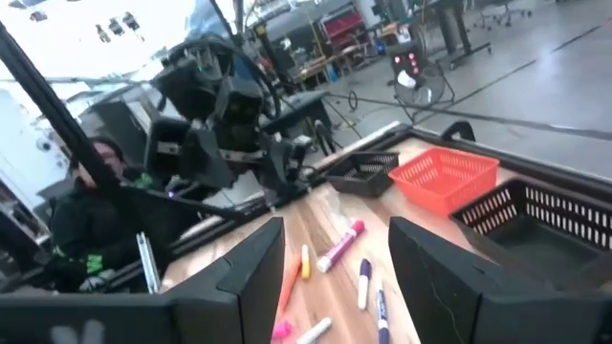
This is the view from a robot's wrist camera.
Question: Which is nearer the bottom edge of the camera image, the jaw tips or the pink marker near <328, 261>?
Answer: The pink marker near <328, 261> is nearer the bottom of the camera image than the jaw tips.

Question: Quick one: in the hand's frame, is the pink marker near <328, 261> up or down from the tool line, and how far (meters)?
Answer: In gripper coordinates, the vertical correction needed to align with the pink marker near <328, 261> is 0.254 m down.

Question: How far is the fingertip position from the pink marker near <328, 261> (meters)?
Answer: Right now, the pink marker near <328, 261> is 0.414 m from the gripper tips.

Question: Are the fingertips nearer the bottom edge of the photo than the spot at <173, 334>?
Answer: No.

